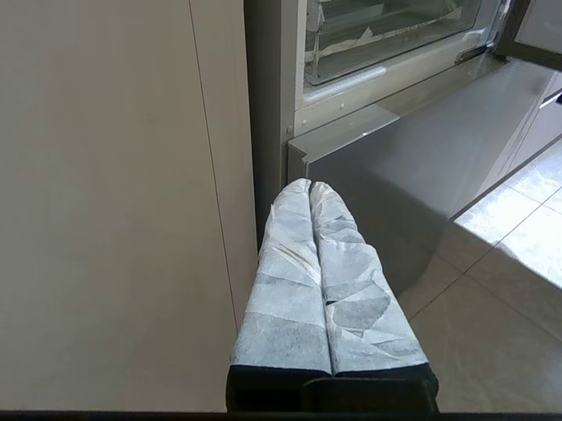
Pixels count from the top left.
Input: How much greater is the camera distance to pixel 469,361 than to pixel 205,307? Tell me briefly.
Output: Roughly 18.7 inches farther from the camera.
Input: Depth check: is pixel 520,209 in front of pixel 490,292 from the camera's point of view?
Output: no
Input: How far apart are pixel 490,292 and pixel 230,44 in real space, point to point? Tell me briefly.
Output: 50.7 inches or so.
Input: What's the distance to pixel 230,44 from the camera position? Tell me briefly.
Output: Around 16.5 inches.
Input: How far does pixel 213,16 lie from the point of view of this shot? Tell me briefly.
Output: Looks like 15.3 inches.
Input: Looking at this photo, what's the depth of pixel 144,368? Tell me briefly.
Output: About 25.6 inches from the camera.
